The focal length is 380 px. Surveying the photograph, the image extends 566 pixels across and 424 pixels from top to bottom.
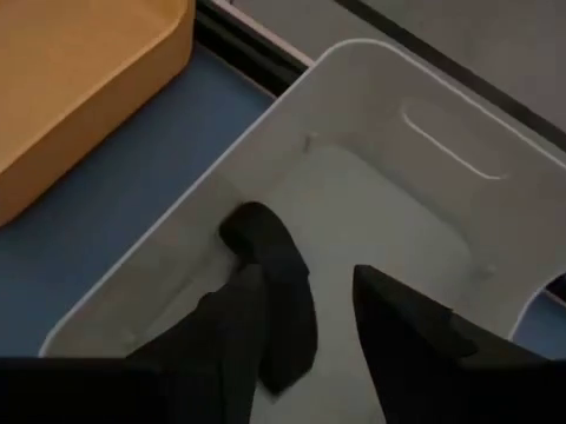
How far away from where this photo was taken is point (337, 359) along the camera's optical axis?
0.203 meters

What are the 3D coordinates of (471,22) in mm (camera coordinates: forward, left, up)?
(1014, -497, 500)

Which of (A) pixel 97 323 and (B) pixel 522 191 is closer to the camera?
(A) pixel 97 323

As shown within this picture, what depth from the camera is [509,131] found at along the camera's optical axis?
0.550 feet

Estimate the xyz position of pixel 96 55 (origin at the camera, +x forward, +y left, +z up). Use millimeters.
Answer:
(243, 120, 100)

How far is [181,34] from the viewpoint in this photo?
0.208 meters

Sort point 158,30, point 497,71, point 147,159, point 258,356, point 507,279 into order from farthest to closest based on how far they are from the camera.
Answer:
point 497,71 > point 158,30 > point 147,159 > point 507,279 > point 258,356

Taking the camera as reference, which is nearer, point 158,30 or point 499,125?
point 499,125

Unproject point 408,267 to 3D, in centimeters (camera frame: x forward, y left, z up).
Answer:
(22.3, -7.3, -3.2)

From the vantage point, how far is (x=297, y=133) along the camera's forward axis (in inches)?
8.13

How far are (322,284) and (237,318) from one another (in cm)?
14.8

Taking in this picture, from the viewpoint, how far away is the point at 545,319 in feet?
0.749

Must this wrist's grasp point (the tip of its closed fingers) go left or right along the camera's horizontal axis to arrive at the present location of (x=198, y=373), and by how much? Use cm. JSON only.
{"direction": "left", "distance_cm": 1.9}

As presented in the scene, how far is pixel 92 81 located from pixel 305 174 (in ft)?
0.479

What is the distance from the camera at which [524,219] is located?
0.187 meters

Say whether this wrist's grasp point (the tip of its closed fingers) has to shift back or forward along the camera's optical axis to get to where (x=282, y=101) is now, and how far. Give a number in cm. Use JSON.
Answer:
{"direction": "forward", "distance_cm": 5.2}

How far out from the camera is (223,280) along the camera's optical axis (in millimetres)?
208

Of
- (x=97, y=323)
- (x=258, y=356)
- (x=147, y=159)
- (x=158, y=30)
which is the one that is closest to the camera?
(x=258, y=356)

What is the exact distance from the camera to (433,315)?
7.3cm

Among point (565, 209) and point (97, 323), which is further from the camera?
point (565, 209)

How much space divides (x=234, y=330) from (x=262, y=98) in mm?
209

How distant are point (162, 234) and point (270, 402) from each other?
109 mm

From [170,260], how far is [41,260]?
0.285 ft

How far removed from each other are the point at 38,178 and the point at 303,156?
0.145 metres

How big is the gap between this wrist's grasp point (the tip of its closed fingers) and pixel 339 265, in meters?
0.112

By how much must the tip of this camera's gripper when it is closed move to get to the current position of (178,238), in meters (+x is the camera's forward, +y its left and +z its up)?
(0.050, 0.052, 0.008)

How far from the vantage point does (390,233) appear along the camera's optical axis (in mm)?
228
